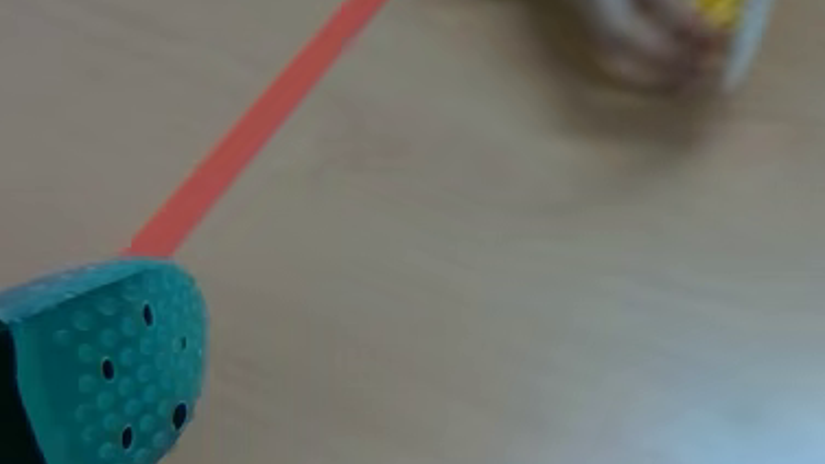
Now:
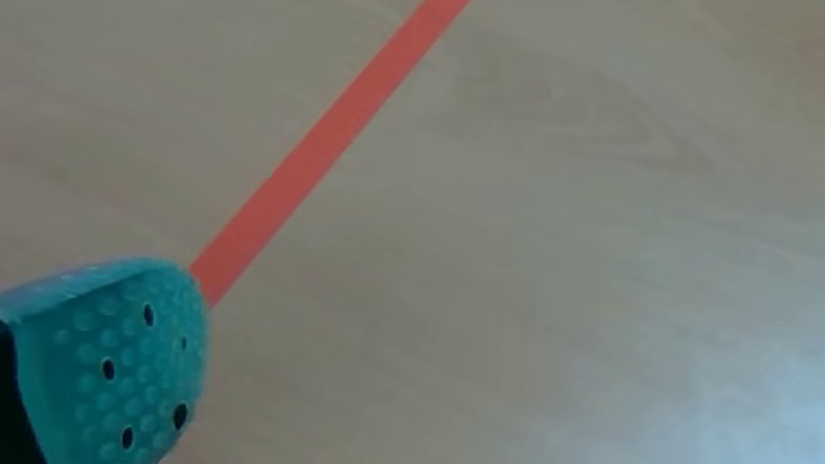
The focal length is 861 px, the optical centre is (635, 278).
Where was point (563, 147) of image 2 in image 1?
[424, 197]
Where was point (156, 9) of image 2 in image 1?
[21, 81]
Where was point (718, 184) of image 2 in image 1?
[573, 225]
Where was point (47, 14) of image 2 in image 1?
out of view
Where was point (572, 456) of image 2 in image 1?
out of view
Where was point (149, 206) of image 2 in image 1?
[12, 273]
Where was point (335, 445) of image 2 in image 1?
out of view
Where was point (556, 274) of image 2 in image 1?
[416, 317]
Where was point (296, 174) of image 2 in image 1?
[161, 234]
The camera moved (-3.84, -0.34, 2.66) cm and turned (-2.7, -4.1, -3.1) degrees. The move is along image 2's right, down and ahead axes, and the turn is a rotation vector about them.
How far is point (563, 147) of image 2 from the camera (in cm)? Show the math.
Match in image 1: (424, 197)
Lens distortion: small
Without the rotation = (424, 197) rotated by (2.7, 4.1, 3.1) degrees = (493, 148)
Parallax in x = 493 - 563 = -70 px
Pixels from centre = 493 - 635 = -142 px
Depth = (focal length · move right - pixels from centre · move ahead) / parallax = (861 · (-3.84) - (-142) · 2.66) / (-70) = (-3306.24 - (-377.72)) / (-70) = -2928.52 / (-70) = 41.8 cm
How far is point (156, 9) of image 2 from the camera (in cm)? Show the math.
Match in image 1: (21, 81)
Lens distortion: too large to triangulate
Depth ≈ 41.8 cm
